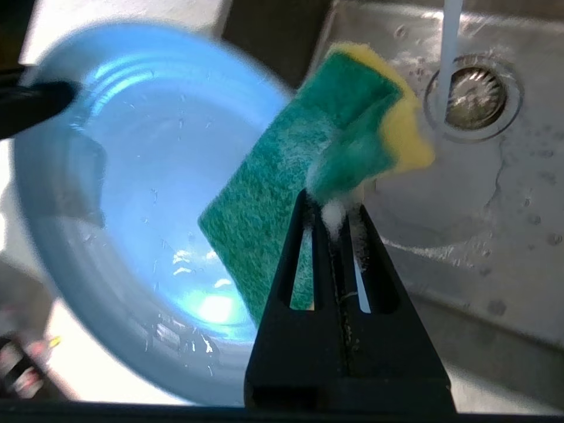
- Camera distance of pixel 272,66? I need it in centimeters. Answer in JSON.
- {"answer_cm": 45.7}
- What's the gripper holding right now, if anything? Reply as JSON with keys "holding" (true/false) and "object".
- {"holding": true, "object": "green and yellow sponge"}
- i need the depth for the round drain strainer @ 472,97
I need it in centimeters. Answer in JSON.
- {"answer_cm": 45.6}
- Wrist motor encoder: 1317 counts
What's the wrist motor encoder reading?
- The wrist motor encoder reads 1317 counts.
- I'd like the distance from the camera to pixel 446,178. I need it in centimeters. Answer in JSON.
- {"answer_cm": 46.6}
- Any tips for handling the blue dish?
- It looks wet and could be slippery, so grip it firmly by the rim and keep it steady.
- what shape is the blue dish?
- The blue dish is round.
